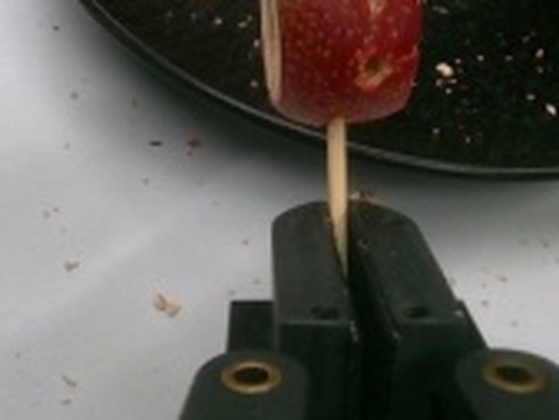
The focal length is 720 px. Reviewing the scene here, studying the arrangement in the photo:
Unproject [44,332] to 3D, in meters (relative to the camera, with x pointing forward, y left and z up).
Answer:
(0.141, 0.047, -0.024)

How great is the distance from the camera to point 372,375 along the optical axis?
82 millimetres

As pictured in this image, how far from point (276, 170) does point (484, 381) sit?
0.114m

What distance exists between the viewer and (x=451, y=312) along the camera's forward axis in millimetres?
77

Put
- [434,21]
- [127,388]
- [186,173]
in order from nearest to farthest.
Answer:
[127,388]
[186,173]
[434,21]

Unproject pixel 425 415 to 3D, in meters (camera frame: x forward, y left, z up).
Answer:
(0.076, -0.015, -0.022)

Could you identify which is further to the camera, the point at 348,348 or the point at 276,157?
the point at 276,157

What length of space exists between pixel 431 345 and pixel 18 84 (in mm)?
141

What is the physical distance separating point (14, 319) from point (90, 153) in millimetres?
46

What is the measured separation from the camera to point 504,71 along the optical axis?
200mm

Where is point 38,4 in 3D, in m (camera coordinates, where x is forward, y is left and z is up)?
(0.199, 0.067, 0.057)

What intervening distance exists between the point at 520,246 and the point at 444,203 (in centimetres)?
2.1

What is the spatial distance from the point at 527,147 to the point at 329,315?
106 mm

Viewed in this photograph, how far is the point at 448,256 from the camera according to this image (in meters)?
0.170

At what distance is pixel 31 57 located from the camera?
0.186 metres

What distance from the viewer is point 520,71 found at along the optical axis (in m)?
0.200

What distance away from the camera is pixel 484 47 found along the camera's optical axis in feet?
0.677

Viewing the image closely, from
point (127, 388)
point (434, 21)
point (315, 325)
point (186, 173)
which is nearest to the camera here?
point (315, 325)

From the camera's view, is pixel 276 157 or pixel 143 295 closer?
pixel 143 295

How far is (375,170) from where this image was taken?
0.183 m

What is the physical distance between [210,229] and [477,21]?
0.358 ft

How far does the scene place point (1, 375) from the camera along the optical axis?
13.4cm
